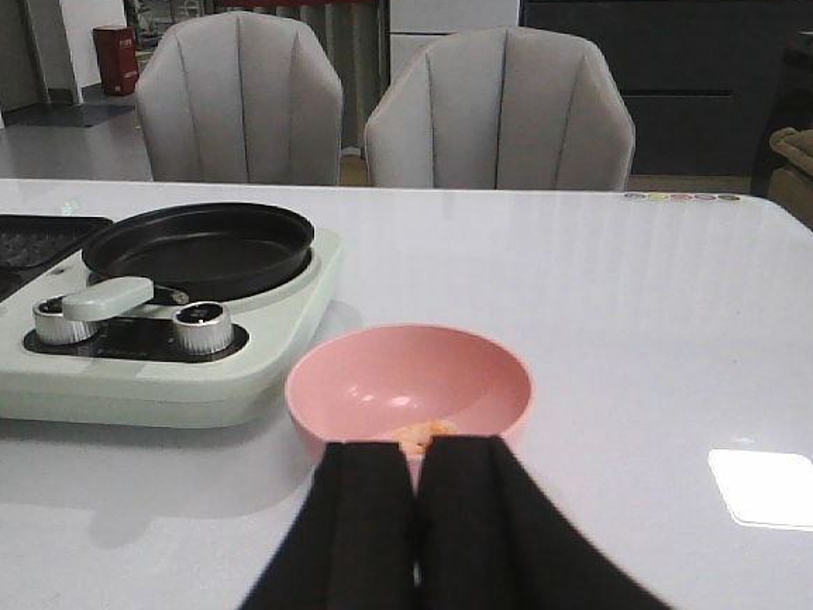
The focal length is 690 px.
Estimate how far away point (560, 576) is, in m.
0.076
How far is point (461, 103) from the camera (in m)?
1.308
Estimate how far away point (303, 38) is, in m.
1.706
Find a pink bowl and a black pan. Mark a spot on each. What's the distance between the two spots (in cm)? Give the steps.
Pink bowl: at (369, 382), depth: about 41.8 cm
Black pan: at (200, 251), depth: about 55.4 cm
Gap across the image: about 16.6 cm
Depth gap = 55.4 - 41.8 = 13.6 cm
Distance = sqrt(gap across the image^2 + depth gap^2) = sqrt(16.6^2 + 13.6^2) = 21.5 cm
